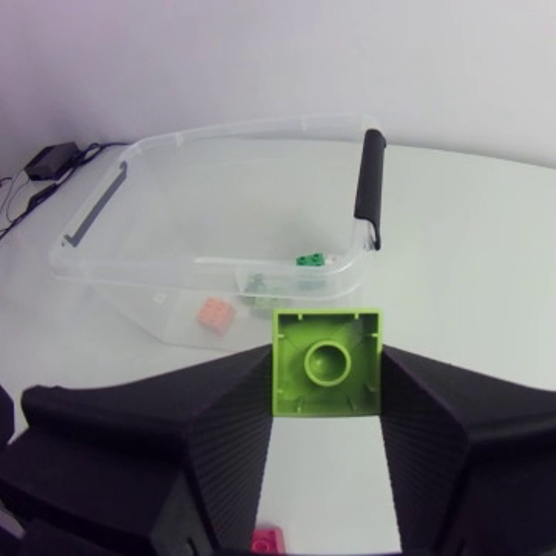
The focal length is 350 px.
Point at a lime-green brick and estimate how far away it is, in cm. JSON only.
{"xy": [326, 339], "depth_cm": 10.2}
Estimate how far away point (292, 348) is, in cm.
10.1
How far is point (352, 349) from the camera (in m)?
0.102
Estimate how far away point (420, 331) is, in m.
0.346
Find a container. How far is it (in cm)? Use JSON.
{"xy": [224, 201], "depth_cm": 38.4}
